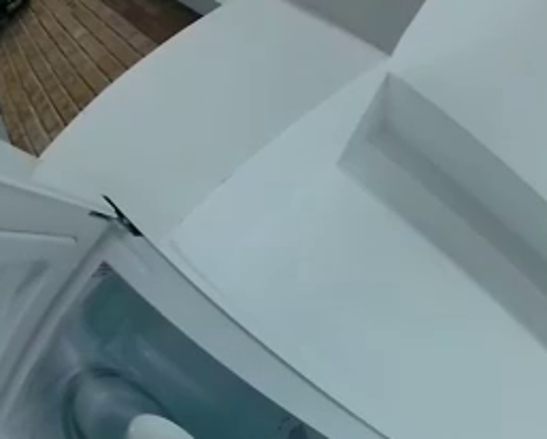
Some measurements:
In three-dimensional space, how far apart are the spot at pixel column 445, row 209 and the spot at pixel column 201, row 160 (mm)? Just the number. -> 460
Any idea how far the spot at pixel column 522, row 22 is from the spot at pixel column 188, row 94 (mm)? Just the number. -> 754
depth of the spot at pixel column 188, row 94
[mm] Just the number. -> 616
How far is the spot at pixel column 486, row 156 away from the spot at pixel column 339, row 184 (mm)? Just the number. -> 297
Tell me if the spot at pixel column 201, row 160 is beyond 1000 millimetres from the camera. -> No.
